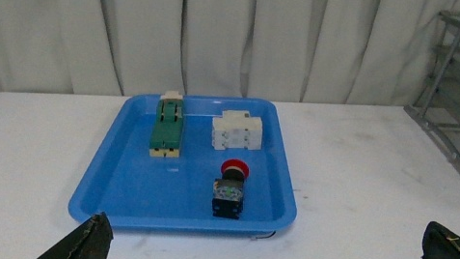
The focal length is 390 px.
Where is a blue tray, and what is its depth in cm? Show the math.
Position in the image: (124, 188)
Opposite edges: (93, 158), (288, 169)
Apparent size = sqrt((288 - 93)**2 + (169 - 158)**2) = 195 px
Real size ~ 26.2 cm
Distance from the camera = focal length * real size / apparent size = 390 * 26.2 / 195 = 52.4 cm
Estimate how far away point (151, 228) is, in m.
0.425
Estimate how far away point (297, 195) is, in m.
0.518
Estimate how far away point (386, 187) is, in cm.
53.9
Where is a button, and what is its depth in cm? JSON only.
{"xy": [230, 187], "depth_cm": 47.6}
